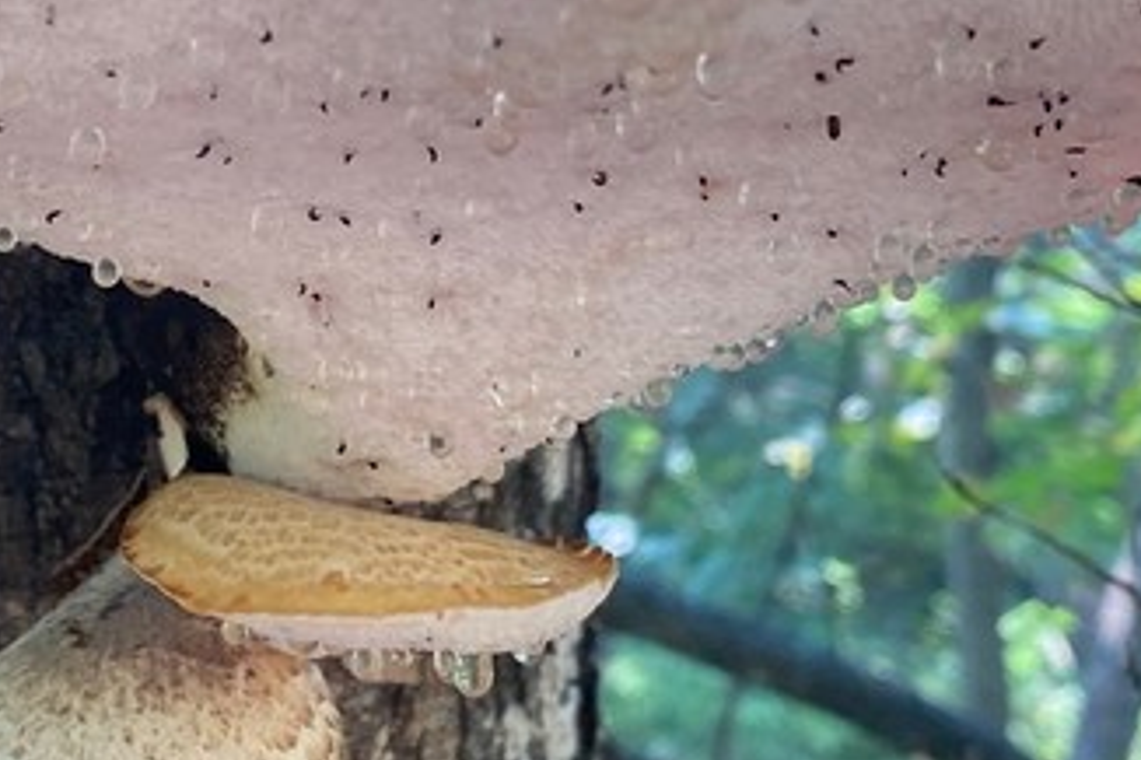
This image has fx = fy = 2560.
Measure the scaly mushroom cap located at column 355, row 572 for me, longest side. Around 8.8 centimetres.
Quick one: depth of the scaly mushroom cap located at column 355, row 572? Around 46.8 centimetres.
